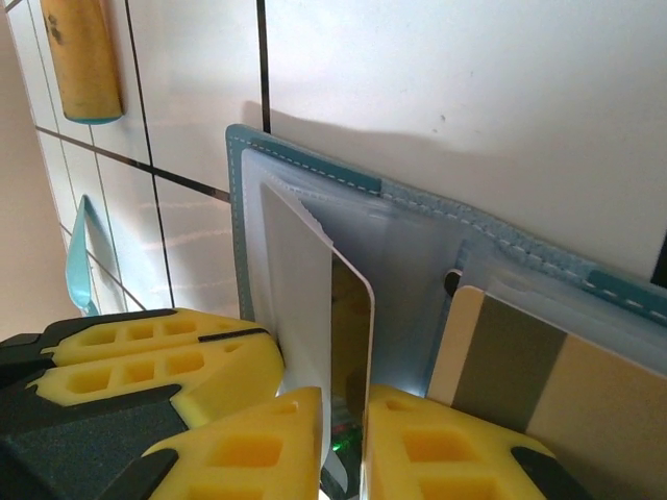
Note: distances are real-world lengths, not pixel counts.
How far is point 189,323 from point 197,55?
0.09m

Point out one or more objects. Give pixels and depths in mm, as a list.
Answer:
- upright white-and-gold credit card [330,311]: 95 mm

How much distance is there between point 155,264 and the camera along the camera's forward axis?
0.755 feet

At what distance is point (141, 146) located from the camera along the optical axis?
20.1 cm

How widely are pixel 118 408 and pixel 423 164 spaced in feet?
0.29

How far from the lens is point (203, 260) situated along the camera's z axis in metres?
0.18

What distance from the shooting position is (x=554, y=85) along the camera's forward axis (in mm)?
63

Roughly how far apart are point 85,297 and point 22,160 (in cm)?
23.8

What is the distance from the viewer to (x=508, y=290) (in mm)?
65

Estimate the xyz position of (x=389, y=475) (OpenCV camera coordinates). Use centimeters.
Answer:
(0.8, 3.1, 5.7)

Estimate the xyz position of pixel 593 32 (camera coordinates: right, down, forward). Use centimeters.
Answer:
(3.7, -3.1, 5.8)

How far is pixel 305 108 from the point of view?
0.11 m

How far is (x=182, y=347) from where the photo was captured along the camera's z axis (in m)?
0.12

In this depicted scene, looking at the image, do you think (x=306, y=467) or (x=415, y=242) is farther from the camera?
(x=415, y=242)

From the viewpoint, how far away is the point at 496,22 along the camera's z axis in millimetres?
67

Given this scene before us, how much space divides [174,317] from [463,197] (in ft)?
0.35

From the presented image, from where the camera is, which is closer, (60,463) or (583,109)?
(583,109)
